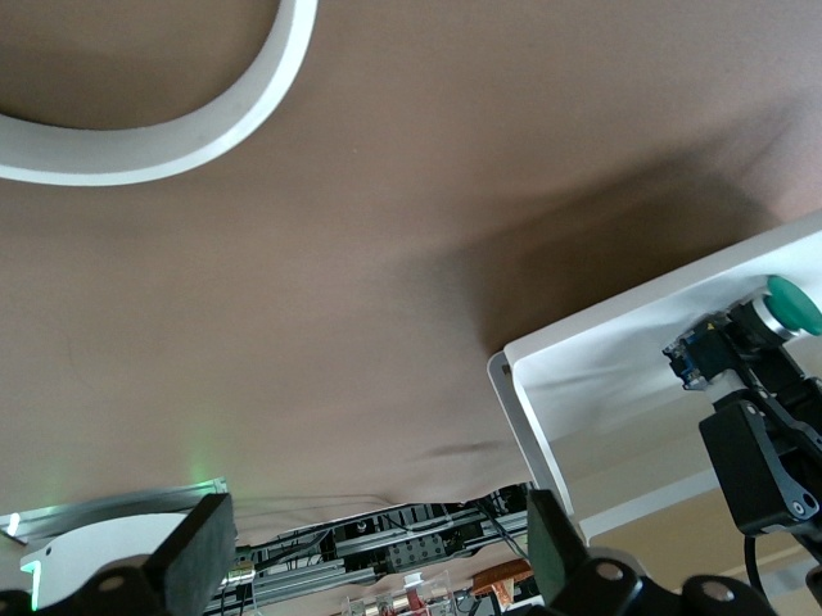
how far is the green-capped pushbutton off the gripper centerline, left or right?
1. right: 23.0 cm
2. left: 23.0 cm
1.
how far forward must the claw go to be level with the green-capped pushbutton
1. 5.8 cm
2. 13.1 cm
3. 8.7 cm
2.
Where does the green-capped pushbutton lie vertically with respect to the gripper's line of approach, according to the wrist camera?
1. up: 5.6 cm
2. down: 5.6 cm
1.
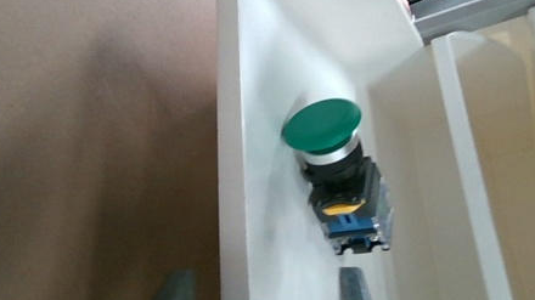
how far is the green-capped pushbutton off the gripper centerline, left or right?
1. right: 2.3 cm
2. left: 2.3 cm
1.
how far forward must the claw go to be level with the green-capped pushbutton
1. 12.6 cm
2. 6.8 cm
2.
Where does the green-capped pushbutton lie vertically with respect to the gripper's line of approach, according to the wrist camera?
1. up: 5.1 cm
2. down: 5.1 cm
1.
